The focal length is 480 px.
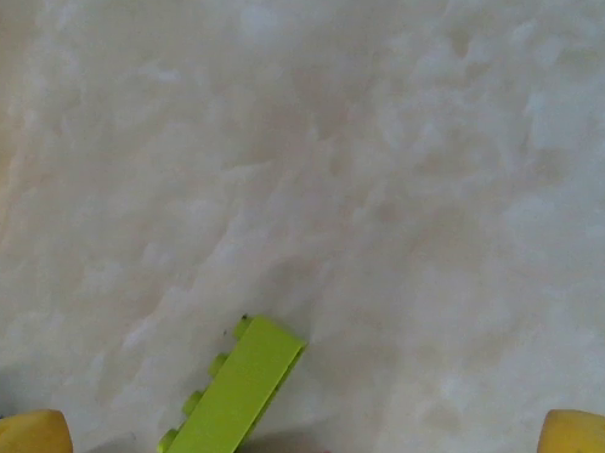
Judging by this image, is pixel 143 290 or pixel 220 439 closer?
pixel 220 439

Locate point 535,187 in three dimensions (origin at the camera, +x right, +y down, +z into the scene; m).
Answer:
(0.096, -0.016, 0.197)

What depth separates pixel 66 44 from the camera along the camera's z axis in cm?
23.2

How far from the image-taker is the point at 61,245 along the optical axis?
21.0cm

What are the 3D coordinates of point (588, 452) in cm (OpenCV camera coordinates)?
(4.8, 3.8, 7.7)

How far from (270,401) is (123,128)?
13.8cm

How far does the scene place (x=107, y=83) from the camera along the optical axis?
0.226m

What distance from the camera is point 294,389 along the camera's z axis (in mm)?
188

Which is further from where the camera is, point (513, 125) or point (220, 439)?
point (513, 125)

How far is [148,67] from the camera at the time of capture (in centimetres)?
22.6

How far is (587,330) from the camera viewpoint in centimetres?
18.3

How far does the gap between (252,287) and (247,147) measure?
0.202 feet

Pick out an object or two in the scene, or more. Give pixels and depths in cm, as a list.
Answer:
- lime brick [233,407]: 15.9 cm

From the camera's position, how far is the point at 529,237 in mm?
193

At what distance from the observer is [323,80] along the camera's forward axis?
21.6 cm

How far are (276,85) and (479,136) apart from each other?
0.299ft

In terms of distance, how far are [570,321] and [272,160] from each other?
13.8cm
